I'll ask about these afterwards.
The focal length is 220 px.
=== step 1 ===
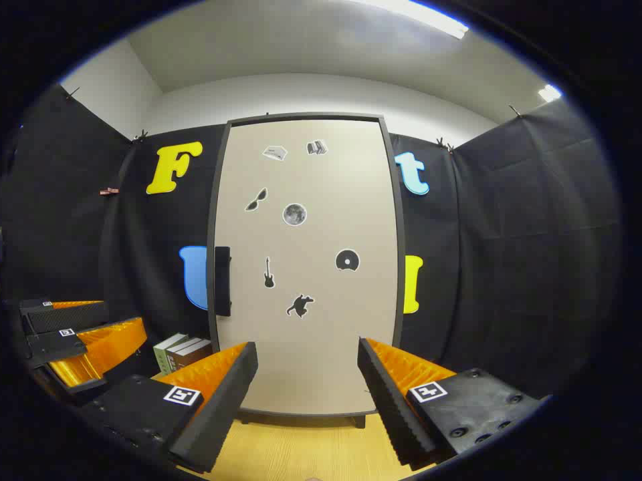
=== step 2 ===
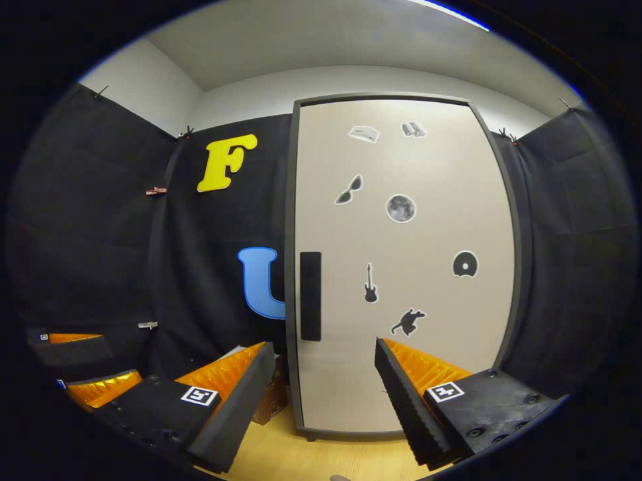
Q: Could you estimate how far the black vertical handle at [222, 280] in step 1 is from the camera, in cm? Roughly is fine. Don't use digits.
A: thirty-five centimetres
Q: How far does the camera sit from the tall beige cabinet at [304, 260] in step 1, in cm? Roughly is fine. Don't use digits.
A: thirty-eight centimetres
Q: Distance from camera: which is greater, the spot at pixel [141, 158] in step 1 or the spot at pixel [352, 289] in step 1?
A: the spot at pixel [141, 158] in step 1
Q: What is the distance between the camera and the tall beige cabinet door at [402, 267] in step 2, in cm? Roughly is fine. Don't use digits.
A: twenty-nine centimetres
